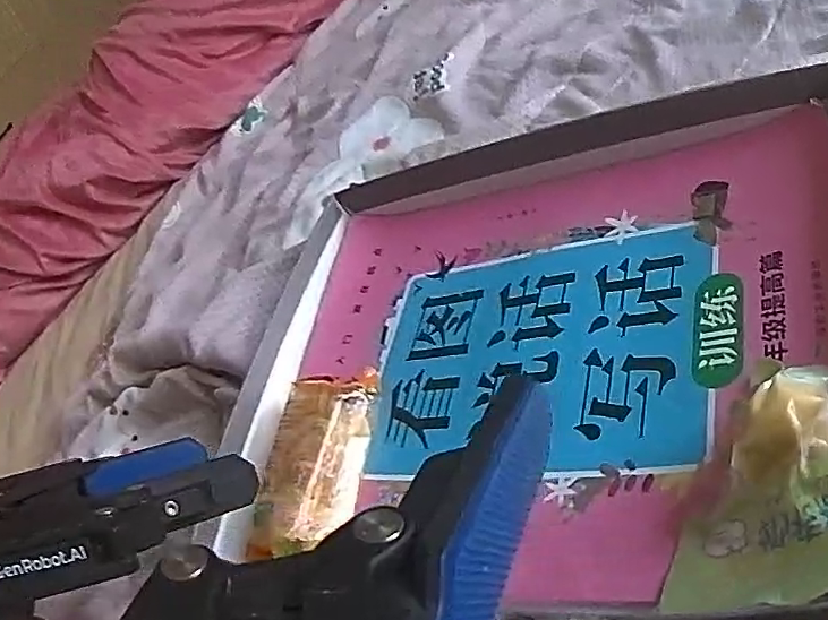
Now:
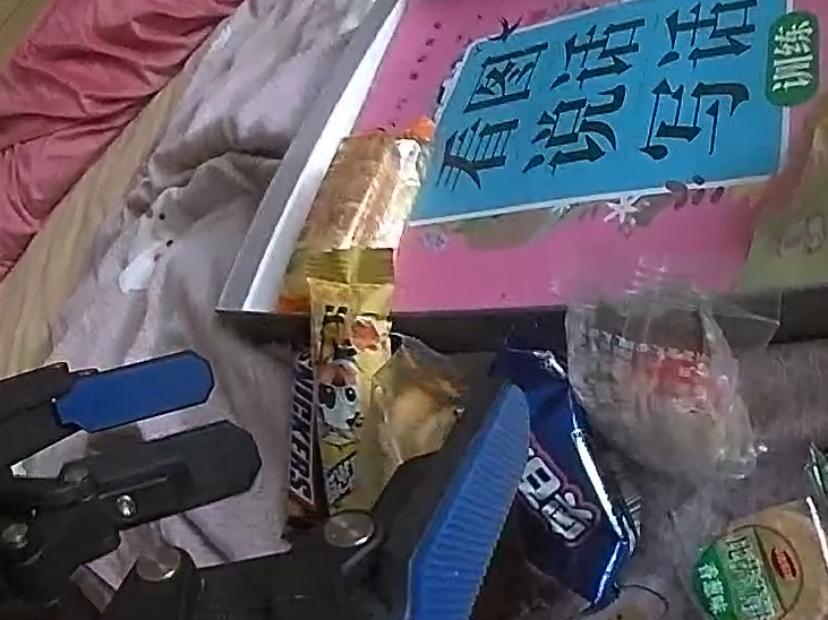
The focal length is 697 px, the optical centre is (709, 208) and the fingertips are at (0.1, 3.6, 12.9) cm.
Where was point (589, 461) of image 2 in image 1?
out of view
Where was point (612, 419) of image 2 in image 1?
out of view
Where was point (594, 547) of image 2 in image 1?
out of view
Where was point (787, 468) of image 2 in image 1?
out of view
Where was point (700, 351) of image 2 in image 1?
out of view
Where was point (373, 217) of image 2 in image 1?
[328, 476]
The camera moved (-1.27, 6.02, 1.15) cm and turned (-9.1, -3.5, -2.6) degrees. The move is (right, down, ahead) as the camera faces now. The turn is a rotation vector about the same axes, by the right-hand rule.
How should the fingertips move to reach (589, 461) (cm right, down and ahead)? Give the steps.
In image 1: out of view, so can't triangulate
Depth by eye ≈ 14.4 cm
Right of the camera ≈ -2.6 cm
Down from the camera ≈ 5.5 cm
Offset = (right, down, depth) - fingertips = (-2.6, 5.5, 14.4) - (0.1, 3.6, 12.9) = (-2.7, 1.9, 1.5) cm
Would closing now pinch that exact spot? no
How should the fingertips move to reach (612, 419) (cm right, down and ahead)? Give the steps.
In image 1: out of view, so can't triangulate
Depth by eye ≈ 14.8 cm
Right of the camera ≈ -2.1 cm
Down from the camera ≈ 4.7 cm
Offset = (right, down, depth) - fingertips = (-2.1, 4.7, 14.8) - (0.1, 3.6, 12.9) = (-2.2, 1.1, 1.9) cm
Would closing now pinch that exact spot? no
